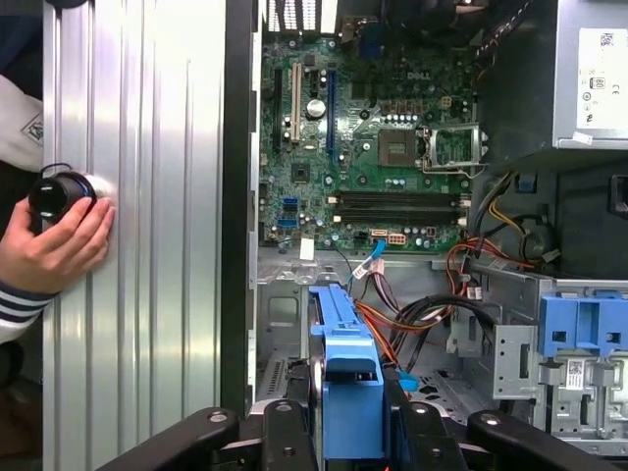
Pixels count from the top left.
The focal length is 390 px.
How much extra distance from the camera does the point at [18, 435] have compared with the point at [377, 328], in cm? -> 36.0cm
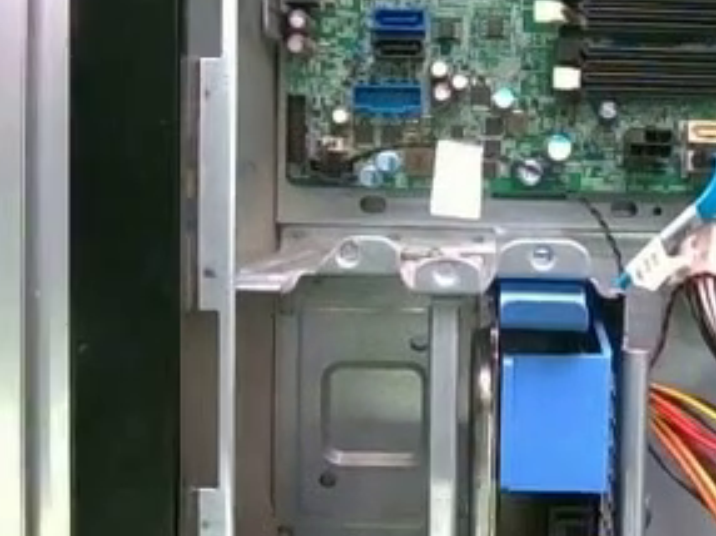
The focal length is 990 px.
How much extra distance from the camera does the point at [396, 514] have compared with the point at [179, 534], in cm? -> 16.7cm
